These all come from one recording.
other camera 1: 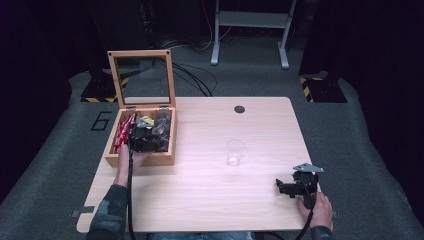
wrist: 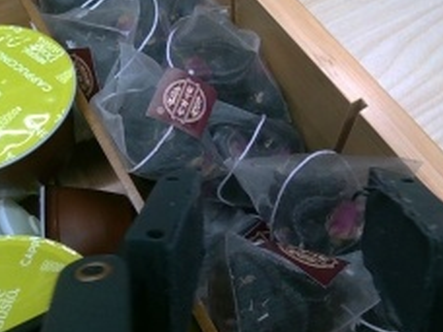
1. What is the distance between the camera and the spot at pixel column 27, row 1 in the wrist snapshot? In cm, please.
approximately 15cm
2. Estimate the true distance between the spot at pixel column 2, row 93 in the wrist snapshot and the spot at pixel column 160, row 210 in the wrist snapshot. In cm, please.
approximately 7cm
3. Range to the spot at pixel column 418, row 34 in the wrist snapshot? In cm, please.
approximately 23cm
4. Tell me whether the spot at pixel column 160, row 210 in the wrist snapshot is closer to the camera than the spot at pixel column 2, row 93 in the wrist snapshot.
yes
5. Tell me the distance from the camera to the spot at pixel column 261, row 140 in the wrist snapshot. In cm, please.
approximately 15cm
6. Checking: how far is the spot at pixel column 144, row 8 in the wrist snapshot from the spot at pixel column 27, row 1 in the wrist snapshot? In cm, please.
approximately 4cm
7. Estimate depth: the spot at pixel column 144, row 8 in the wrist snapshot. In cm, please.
approximately 17cm
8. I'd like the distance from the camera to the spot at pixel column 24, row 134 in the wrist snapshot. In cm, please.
approximately 11cm
